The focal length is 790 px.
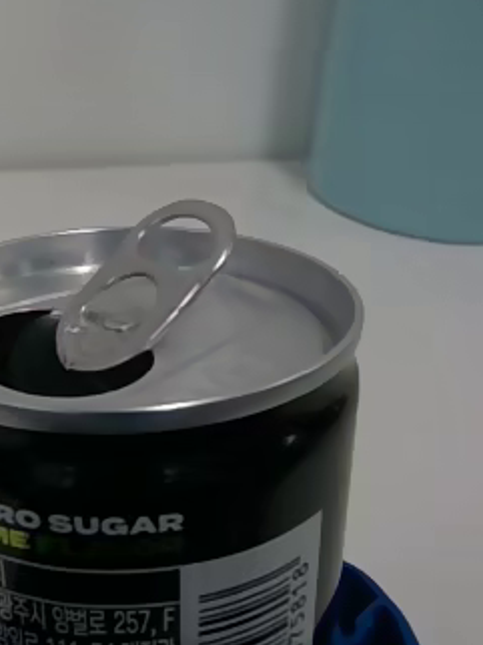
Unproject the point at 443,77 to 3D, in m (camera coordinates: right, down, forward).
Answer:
(0.108, -0.132, 0.436)

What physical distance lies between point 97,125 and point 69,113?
2.1cm

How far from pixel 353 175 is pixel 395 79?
61 mm

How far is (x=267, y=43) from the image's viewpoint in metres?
0.524

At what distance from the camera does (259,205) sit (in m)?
0.492

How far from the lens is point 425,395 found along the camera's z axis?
13.26 inches

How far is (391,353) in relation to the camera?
1.186ft

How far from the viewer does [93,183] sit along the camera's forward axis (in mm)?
494

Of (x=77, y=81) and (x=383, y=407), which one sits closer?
(x=383, y=407)

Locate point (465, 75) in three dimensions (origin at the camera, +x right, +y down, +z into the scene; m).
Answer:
(0.118, -0.132, 0.434)

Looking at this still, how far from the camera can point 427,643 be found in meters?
0.230

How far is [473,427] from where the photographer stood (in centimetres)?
32.2

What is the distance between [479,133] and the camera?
0.449 metres

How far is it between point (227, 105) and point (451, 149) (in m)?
0.159

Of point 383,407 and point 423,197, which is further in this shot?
point 423,197

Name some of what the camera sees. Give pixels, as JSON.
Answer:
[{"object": "can", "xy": [123, 527]}]

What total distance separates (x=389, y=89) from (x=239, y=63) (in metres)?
0.119

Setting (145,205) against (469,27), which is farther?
(145,205)
